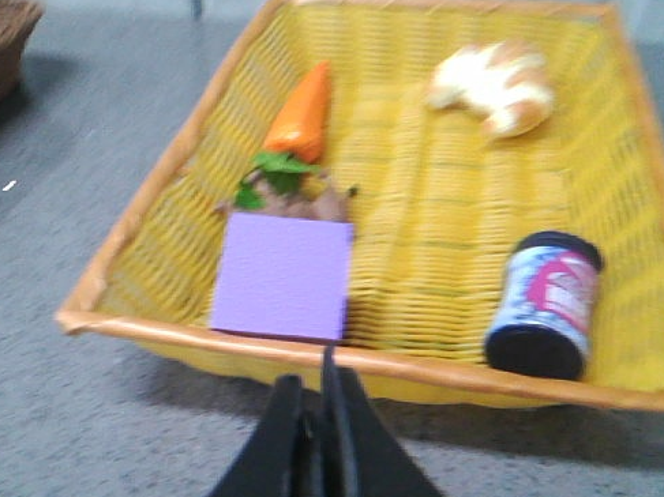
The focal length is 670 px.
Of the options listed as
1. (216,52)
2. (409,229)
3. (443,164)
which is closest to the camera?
(409,229)

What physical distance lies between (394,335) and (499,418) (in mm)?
70

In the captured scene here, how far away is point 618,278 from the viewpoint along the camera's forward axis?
1.212 feet

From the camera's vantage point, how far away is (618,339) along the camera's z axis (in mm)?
342

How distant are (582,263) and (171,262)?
0.726 ft

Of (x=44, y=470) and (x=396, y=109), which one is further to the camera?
(x=396, y=109)

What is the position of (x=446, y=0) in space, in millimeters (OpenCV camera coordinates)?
(96, -208, 567)

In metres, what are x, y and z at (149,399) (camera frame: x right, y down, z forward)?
(-0.095, 0.079, 0.348)

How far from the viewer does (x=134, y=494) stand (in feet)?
1.007

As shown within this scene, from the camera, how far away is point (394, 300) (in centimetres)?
39.4

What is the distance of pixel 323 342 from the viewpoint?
1.002ft

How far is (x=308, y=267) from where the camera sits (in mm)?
316

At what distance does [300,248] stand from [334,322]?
4.0 centimetres

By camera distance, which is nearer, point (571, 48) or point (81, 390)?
point (81, 390)

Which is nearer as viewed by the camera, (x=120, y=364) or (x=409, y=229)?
(x=120, y=364)

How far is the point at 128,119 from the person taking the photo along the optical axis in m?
0.582

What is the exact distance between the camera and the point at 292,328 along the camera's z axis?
0.992ft

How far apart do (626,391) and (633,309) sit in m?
0.075

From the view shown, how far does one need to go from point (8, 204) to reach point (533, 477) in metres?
0.393

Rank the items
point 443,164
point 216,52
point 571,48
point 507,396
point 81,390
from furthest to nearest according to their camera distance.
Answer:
point 216,52, point 571,48, point 443,164, point 81,390, point 507,396

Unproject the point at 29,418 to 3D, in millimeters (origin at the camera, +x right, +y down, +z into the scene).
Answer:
(-154, 87, 339)

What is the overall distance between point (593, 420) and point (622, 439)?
1.5 cm

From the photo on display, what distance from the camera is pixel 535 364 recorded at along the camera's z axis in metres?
0.328
